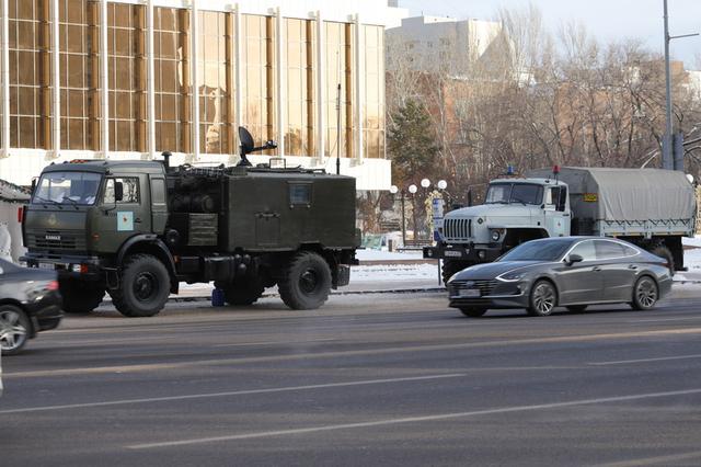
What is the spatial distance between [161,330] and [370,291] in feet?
43.1

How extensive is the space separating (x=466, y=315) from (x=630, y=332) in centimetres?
555

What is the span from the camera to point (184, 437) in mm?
10234

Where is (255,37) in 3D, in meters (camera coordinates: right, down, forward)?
(-5.34, -11.02, 79.69)

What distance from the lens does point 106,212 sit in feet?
87.4

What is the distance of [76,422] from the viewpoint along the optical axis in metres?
11.2

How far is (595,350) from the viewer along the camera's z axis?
1741cm

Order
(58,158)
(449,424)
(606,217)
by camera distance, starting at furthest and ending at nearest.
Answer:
(58,158) > (606,217) > (449,424)

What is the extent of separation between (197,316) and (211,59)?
171 ft

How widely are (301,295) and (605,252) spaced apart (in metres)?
6.50

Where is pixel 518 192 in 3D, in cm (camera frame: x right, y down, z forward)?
(409, -100, 3438)

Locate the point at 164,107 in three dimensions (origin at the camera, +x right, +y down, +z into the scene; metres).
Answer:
(-10.04, -6.78, 76.50)

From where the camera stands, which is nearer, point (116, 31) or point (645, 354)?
point (645, 354)

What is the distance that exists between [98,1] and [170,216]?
47939 millimetres

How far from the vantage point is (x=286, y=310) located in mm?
29359

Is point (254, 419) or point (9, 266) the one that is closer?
point (254, 419)

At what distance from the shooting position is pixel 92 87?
73750mm

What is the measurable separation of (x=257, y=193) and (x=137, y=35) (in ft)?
158

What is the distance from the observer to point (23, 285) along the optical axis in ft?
57.7

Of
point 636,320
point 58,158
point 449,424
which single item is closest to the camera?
point 449,424

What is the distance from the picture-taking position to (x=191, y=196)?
94.2 feet

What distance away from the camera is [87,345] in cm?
1945

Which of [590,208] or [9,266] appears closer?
[9,266]
